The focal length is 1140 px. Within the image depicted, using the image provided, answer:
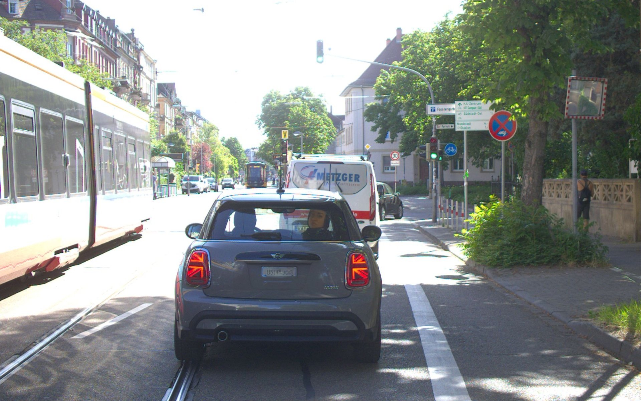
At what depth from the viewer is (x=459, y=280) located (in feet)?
60.3

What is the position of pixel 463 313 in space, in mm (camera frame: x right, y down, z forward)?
(1750, 1397, 13771)

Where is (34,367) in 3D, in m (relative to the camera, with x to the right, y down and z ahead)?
(-2.30, 1.37, 9.27)

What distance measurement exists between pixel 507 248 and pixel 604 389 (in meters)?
11.5

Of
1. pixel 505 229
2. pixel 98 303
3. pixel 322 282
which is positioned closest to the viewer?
pixel 322 282

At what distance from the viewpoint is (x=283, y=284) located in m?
9.00

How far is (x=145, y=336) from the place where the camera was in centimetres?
1109

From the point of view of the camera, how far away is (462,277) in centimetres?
1900

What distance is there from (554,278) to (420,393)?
10.6 m

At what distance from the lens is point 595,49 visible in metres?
23.2

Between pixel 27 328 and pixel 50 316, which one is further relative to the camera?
pixel 50 316

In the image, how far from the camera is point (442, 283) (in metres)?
17.7

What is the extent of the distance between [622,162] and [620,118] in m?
7.52

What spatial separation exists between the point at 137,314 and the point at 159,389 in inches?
181

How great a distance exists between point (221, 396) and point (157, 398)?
46 cm

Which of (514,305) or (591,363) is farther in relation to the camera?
(514,305)

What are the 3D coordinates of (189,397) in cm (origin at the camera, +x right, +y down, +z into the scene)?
(-91, 141, 810)

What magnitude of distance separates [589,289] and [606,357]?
591 centimetres

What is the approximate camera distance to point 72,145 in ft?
58.0

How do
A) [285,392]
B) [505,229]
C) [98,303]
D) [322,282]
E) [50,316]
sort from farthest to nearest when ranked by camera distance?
[505,229], [98,303], [50,316], [322,282], [285,392]

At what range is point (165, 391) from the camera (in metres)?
8.30

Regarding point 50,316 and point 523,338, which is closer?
point 523,338

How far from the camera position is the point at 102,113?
21145mm
